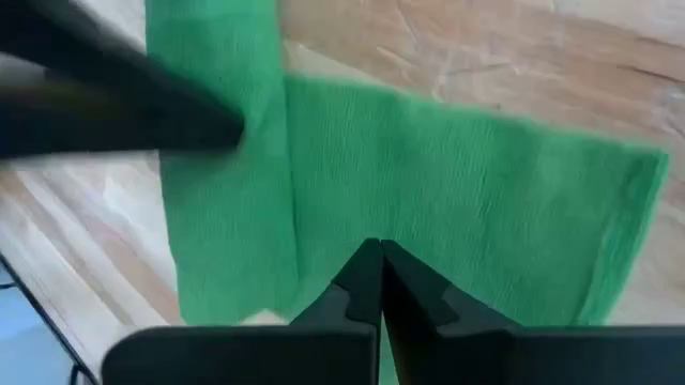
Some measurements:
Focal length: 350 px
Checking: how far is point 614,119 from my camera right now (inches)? From the lens, point 614,119 is about 3.1 inches away.
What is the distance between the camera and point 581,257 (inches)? Seen from the camera, point 581,257 lies at a depth of 3.4 inches.
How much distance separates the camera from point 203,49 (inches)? Point 203,49 is at a depth of 4.8 inches.
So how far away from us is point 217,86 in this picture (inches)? Relative to the camera, point 217,86 sits at a depth of 4.8 inches.
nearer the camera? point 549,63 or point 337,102 In the comparison between point 549,63 and point 337,102, the closer to the camera is point 549,63.
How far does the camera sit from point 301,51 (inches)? Relative to the camera, point 301,51 sits at a depth of 4.7 inches.
